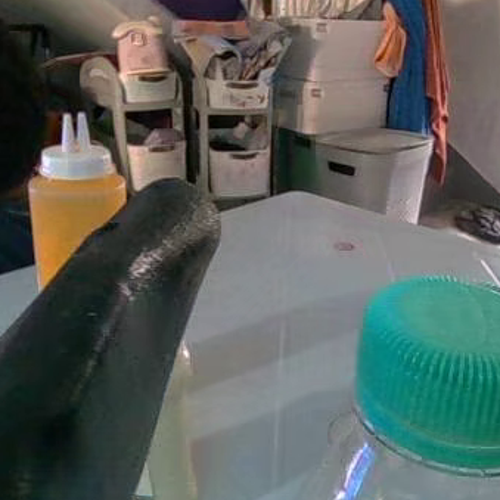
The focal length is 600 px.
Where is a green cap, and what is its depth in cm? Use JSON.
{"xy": [460, 362], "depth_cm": 7.4}
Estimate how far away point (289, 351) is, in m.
0.47
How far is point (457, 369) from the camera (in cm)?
7.3
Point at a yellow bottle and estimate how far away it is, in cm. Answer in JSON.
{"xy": [77, 192], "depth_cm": 33.4}
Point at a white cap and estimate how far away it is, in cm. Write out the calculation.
Pixel: (77, 158)
Endpoints: (77, 115), (77, 179)
Apparent size = 179 - 115 = 64 px
Actual size ≈ 3.9 cm
Depth = focal length · actual size / apparent size = 600 · 3.9 / 64 = 36.6 cm
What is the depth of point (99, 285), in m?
0.07
